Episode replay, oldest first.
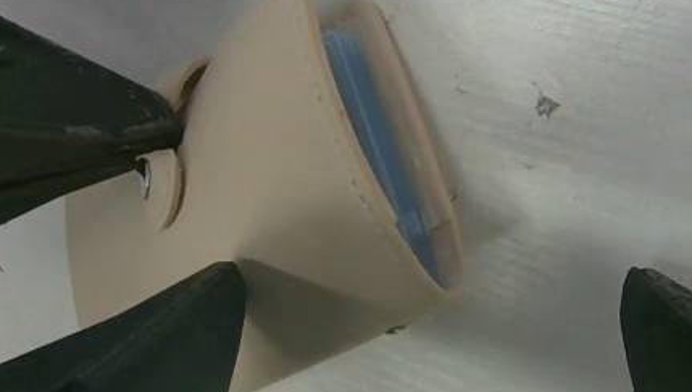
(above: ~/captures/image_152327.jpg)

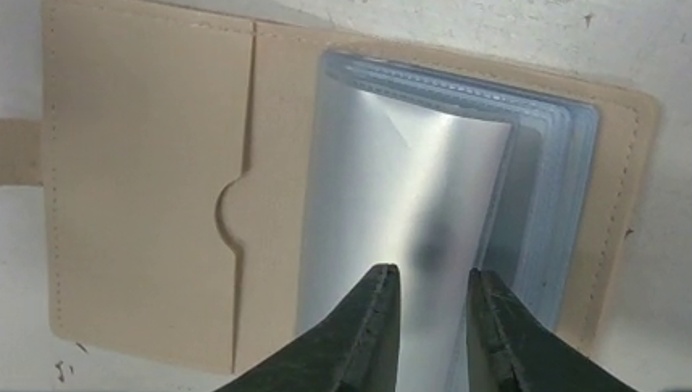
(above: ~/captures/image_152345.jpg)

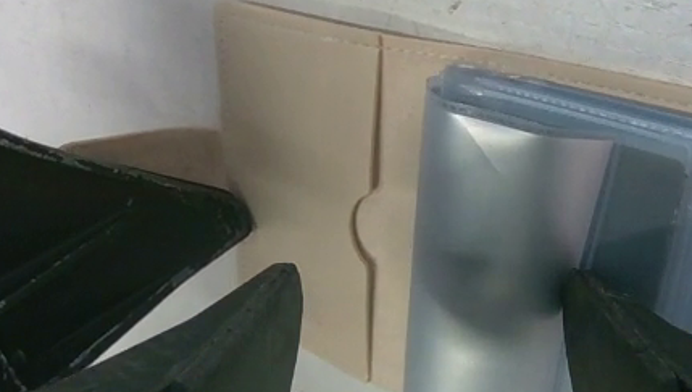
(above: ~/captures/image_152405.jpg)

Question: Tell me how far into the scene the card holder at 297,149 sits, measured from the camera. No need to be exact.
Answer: 21 cm

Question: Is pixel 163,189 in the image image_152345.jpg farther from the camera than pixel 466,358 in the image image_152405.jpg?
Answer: yes

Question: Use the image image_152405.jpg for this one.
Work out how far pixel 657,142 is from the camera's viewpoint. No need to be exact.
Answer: 13 cm

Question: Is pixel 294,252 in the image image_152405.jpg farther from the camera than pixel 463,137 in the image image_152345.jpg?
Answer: yes

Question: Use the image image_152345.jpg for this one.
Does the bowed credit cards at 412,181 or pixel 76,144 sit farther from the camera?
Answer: pixel 76,144

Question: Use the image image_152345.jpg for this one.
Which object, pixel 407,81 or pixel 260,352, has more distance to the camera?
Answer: pixel 260,352

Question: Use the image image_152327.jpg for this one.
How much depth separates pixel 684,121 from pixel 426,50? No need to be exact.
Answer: 2 cm

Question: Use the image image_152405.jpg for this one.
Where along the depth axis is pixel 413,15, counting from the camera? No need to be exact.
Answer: 17 cm

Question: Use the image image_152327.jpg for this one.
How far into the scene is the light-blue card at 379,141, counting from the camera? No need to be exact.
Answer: 16 cm

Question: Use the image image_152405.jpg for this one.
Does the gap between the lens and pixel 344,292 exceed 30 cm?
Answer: no

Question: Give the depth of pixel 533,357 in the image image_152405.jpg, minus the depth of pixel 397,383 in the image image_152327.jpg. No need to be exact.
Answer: -4 cm

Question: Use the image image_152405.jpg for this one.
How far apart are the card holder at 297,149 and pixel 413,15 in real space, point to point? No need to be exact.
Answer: 6 cm

